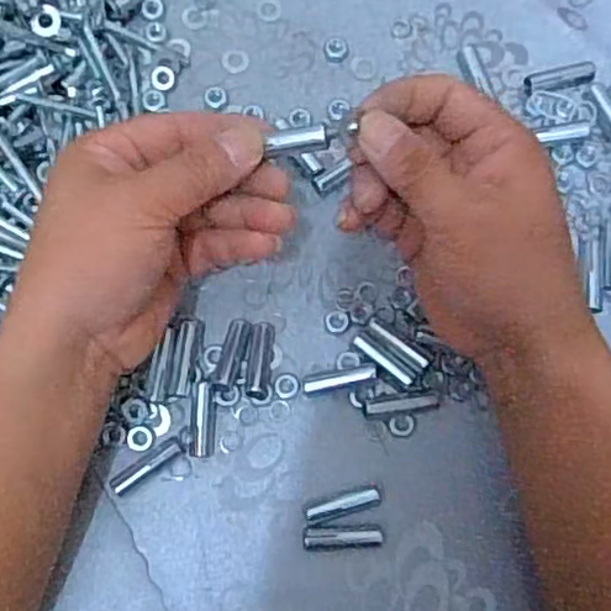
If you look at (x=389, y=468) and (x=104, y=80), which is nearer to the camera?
(x=389, y=468)

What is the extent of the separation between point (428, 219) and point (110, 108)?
21.1 cm

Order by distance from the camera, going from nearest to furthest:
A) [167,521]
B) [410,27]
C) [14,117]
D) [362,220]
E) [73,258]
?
[73,258] < [362,220] < [167,521] < [14,117] < [410,27]

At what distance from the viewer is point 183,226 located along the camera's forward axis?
35.0 centimetres

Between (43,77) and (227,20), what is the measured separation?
0.116 meters

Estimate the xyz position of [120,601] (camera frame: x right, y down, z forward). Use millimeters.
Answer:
(-93, 148, 357)

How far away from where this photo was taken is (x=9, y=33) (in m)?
0.401

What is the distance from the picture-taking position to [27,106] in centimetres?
40.9

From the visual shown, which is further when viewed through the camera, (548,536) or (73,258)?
(548,536)

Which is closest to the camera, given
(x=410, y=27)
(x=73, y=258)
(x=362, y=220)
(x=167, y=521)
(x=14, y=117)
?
(x=73, y=258)

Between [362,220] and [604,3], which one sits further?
[604,3]

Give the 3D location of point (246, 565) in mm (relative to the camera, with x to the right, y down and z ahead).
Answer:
(-30, 133, 366)

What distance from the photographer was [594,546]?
333mm

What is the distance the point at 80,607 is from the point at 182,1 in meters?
0.348

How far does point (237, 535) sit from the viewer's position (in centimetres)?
37.0

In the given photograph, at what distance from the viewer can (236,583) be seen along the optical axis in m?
0.363

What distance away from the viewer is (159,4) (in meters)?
0.449

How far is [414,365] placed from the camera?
38.7 centimetres

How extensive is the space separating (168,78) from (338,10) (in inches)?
4.40

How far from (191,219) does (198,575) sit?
0.177 m

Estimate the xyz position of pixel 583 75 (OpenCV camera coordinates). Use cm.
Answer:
(16.1, -13.3, 44.9)

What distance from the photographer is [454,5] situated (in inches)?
18.27

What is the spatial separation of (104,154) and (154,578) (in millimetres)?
206
